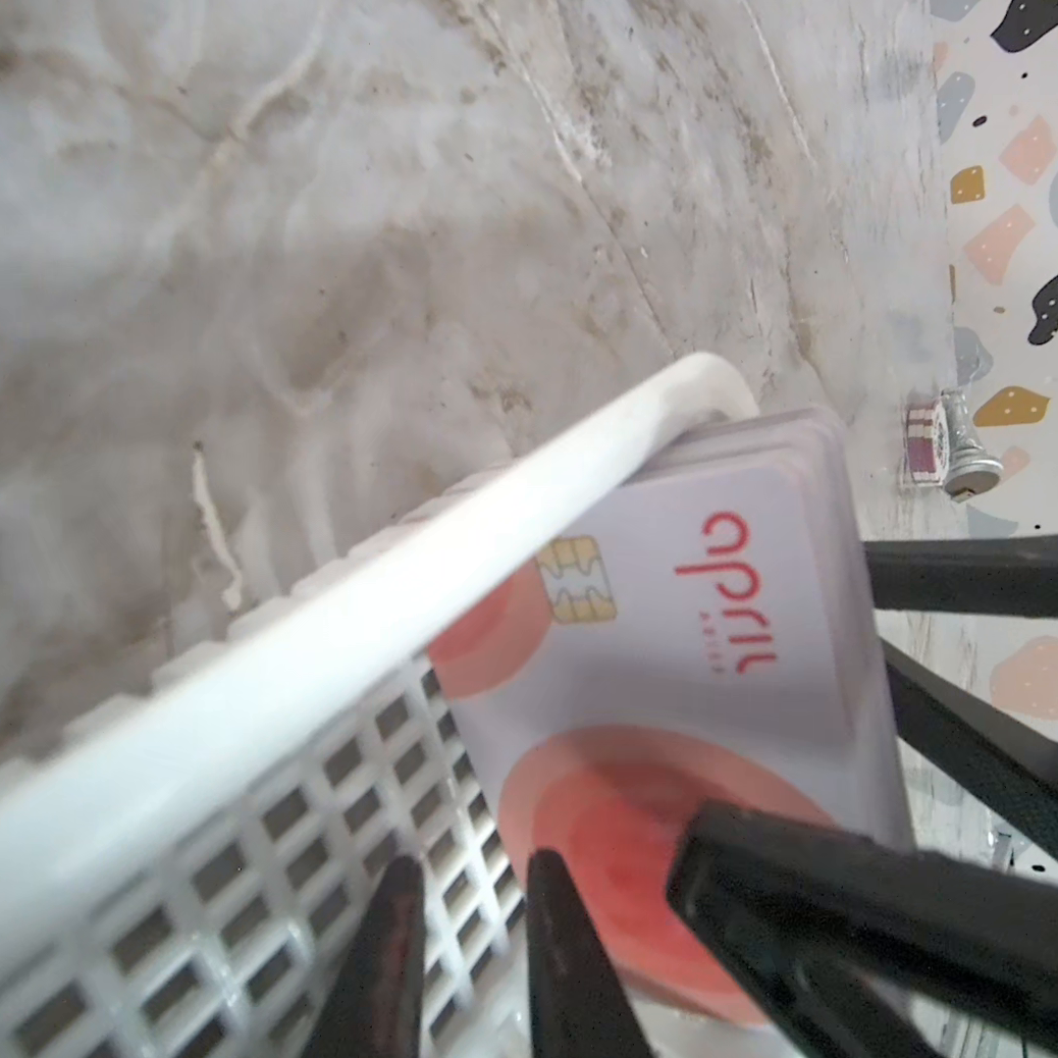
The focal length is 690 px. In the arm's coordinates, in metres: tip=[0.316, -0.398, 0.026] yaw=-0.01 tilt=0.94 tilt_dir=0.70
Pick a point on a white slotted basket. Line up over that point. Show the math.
White slotted basket: pixel (109, 933)
Where the gripper would land: (402, 875)
Gap right in the picture ~ -0.043 m
Gap up in the picture ~ 0.008 m, ignoring height (the point only appears below the landing spot because of the viewpoint)
Picture right, in the arm's axes = (cos(yaw), sin(yaw)) = (cos(-0.01), sin(-0.01)) = (1.000, -0.010)
Picture up, in the arm's axes = (-sin(yaw), cos(yaw)) = (0.010, 1.000)
Move = gap right * picture right + gap up * picture up = -0.043 * (1.000, -0.010) + 0.008 * (0.010, 1.000) = (-0.043, 0.008) m
New position = tip + move = (0.316, -0.398) + (-0.043, 0.008) = (0.273, -0.390) m
Distance to move = sqrt((-0.043)**2 + 0.008**2) = 0.044 m
Lined up before the move (within 0.02 m)? 0.044 >= 0.02, so no
